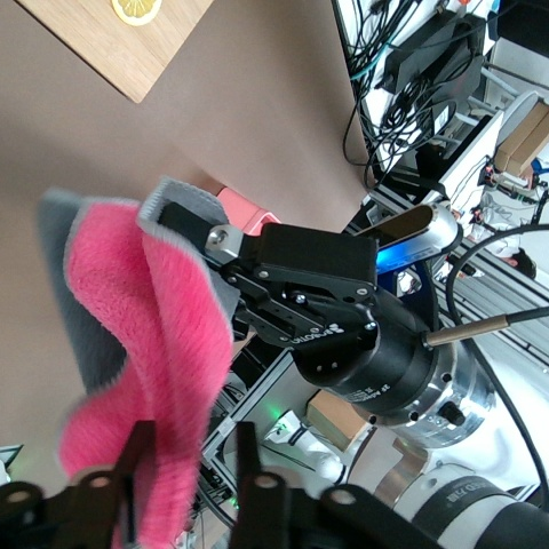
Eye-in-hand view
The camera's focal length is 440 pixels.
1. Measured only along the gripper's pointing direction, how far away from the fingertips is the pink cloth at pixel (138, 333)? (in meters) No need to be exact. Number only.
0.02
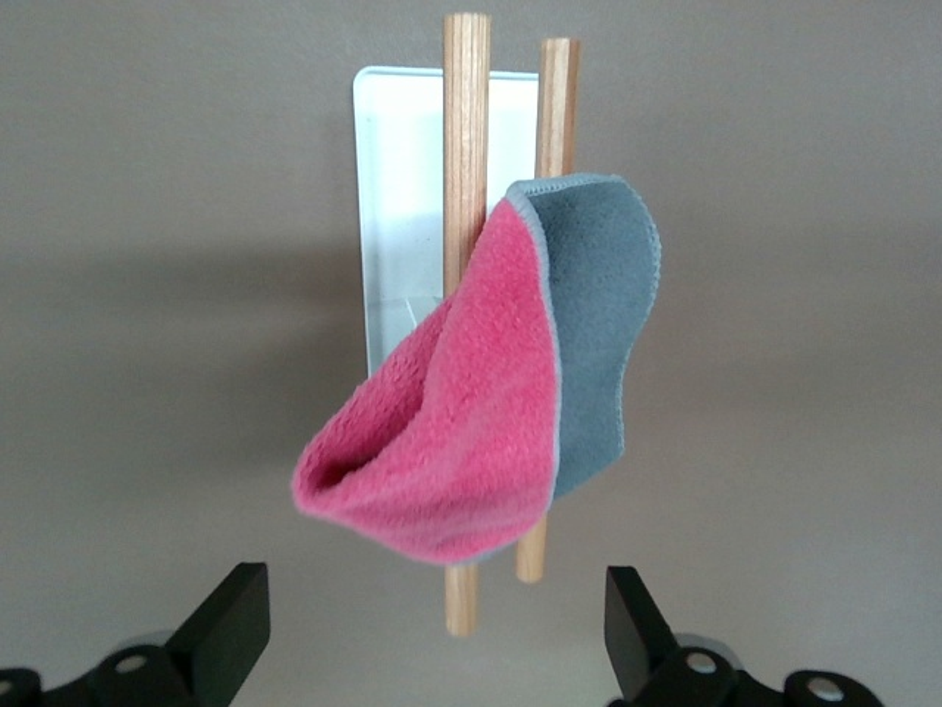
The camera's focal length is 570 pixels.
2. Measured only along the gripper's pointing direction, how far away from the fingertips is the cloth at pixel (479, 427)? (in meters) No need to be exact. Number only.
0.02
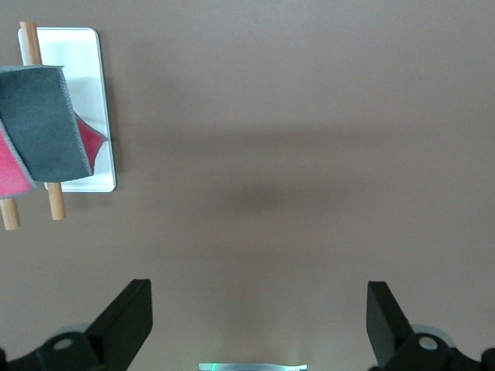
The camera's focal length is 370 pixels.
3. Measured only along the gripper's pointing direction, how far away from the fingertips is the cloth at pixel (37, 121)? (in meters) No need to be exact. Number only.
0.24
